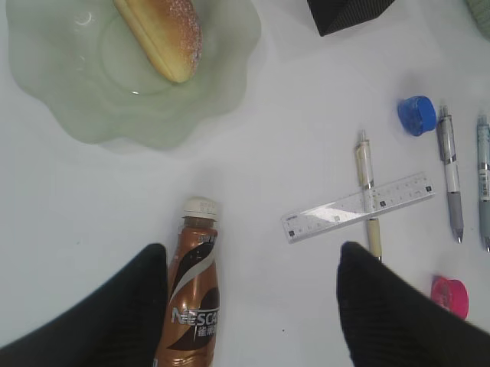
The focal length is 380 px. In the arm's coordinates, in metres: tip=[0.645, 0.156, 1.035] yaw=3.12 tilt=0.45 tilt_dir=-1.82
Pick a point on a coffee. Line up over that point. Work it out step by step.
Coffee: pixel (193, 299)
Where the gripper would land: (219, 219)
Offset right in the picture ≈ -0.024 m
Offset up in the picture ≈ -0.066 m
Picture right, in the arm's axes = (cos(yaw), sin(yaw)) = (cos(3.12), sin(3.12)) = (-1.000, 0.022)
Picture up, in the arm's axes = (-sin(yaw), cos(yaw)) = (-0.022, -1.000)
Move = offset right × picture right + offset up × picture up = -0.024 × (-1.000, 0.022) + (-0.066) × (-0.022, -1.000) = (0.025, 0.065) m
Goal = tip + move = (0.645, 0.156) + (0.025, 0.065) = (0.670, 0.221) m
Length of the move = √(0.025² + 0.065²) = 0.070 m
Lined up before the move (within 0.02 m)? 0.070 ≥ 0.02, so no
